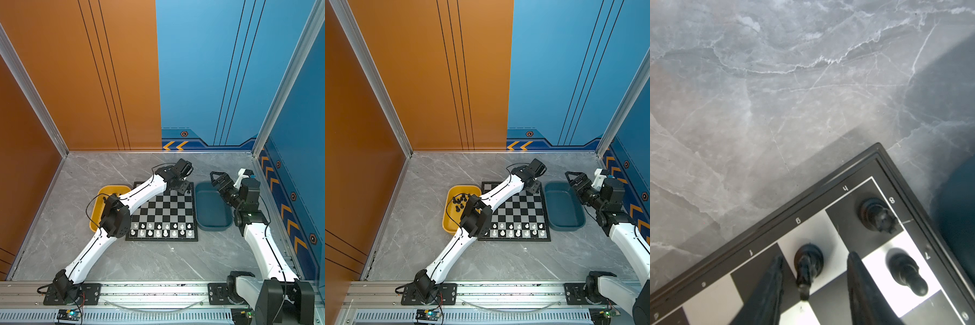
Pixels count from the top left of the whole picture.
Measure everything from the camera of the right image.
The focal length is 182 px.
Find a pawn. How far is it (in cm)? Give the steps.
Location: (906, 271)
Edges: (897, 282), (918, 269)
Span in pixels = √((918 - 897)² + (282 - 269)²) = 25 px
Physical span ≈ 1.4 cm
Depth = focal length · physical span / span in pixels = 182 · 1.4 / 25 = 10.2 cm
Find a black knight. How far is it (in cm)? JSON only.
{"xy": [807, 260], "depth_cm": 10.3}
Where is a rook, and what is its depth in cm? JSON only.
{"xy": [878, 214], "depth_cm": 8.6}
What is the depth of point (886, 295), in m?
0.107
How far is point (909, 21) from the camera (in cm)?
14.7
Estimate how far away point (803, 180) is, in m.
0.139
